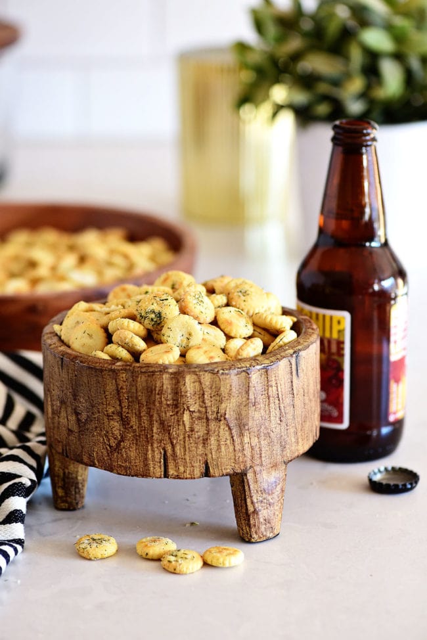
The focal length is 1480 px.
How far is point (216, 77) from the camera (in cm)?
145.5
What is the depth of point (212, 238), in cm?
146.8
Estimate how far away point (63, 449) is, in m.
0.83
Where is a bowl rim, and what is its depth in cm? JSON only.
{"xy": [177, 370], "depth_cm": 78.2}
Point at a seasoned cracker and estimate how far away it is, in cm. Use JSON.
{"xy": [96, 546], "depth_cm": 81.2}
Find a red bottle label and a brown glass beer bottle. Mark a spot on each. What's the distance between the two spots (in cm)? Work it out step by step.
Red bottle label: pixel (332, 363), depth ≈ 89.9 cm
Brown glass beer bottle: pixel (357, 306), depth ≈ 89.2 cm
Offset in the image plane ≈ 3.7 cm
Depth offset = 89.9 - 89.2 = 0.7 cm
Distance = sqrt(offset in the image plane^2 + depth offset^2) = sqrt(3.7^2 + 0.7^2) = 3.8 cm
